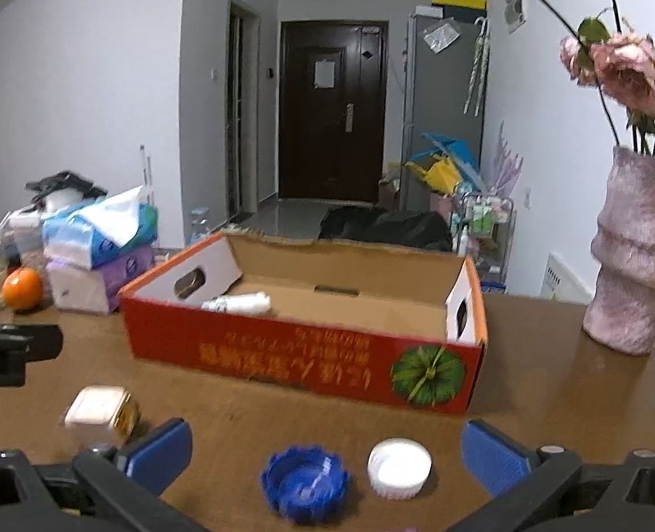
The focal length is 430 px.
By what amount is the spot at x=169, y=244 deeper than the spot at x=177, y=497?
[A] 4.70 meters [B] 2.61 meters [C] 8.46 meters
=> B
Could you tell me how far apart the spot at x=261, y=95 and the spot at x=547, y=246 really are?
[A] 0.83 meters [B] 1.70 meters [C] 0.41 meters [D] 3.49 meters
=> D
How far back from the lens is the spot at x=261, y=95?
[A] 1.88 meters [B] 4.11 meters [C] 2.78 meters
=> B
